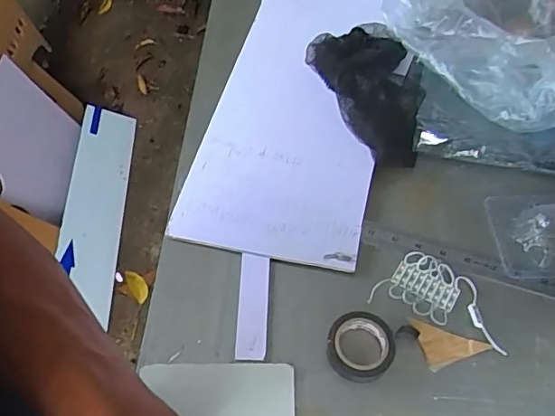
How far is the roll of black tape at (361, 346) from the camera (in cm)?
47.5
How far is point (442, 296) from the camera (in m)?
0.496
